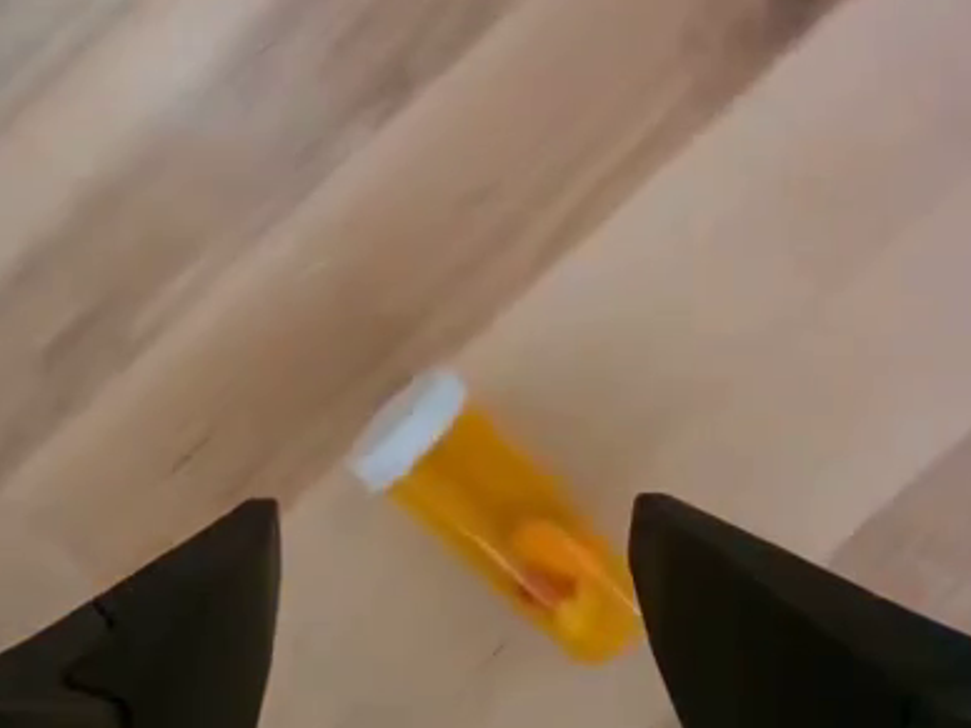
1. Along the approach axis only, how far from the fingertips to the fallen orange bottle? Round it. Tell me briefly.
The fallen orange bottle: 0.05 meters.
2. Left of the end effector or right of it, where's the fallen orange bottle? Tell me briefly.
right
